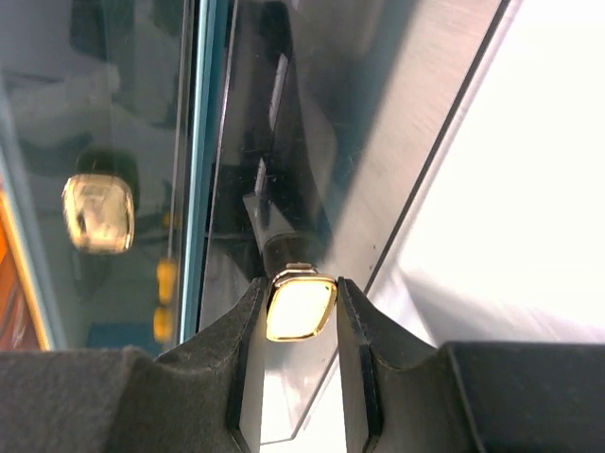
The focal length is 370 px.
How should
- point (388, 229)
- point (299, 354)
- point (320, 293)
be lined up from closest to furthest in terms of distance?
1. point (320, 293)
2. point (388, 229)
3. point (299, 354)

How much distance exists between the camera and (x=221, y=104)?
0.167 m

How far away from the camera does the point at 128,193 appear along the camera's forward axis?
18.2 cm

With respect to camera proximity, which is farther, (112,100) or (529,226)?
(112,100)

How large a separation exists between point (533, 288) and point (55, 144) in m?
0.187

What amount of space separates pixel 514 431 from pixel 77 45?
0.577ft

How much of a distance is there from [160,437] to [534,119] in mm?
108

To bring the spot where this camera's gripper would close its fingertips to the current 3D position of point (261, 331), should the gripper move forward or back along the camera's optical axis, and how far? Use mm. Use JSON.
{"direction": "back", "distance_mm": 37}

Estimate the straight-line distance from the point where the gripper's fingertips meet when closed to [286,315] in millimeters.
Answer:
13

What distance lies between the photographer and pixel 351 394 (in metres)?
0.098

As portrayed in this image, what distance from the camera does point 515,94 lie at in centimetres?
10.2

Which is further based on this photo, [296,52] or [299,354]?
[299,354]

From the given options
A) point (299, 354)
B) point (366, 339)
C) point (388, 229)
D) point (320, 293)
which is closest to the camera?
point (366, 339)

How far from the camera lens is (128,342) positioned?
247mm

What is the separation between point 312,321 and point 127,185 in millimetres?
111

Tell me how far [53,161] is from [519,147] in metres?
0.182

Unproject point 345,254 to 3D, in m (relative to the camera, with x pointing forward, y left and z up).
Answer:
(0.196, -0.020, -0.013)

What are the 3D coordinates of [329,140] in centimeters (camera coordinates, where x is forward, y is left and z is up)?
(18.0, -1.1, 4.3)

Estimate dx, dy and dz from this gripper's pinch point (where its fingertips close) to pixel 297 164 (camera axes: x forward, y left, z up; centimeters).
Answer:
(4.1, 0.3, 5.6)

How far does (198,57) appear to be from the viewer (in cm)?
15.6

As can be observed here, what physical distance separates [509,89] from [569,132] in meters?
0.023

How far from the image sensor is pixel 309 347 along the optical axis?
23.8cm

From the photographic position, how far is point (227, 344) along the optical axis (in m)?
0.081

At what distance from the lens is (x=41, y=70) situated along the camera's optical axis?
14.2 centimetres

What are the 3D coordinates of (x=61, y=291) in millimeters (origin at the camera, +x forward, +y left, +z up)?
(207, 138, -35)

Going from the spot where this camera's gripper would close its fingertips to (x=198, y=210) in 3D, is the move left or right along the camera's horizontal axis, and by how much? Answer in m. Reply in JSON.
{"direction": "left", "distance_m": 0.056}

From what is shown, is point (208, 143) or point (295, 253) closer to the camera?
point (295, 253)
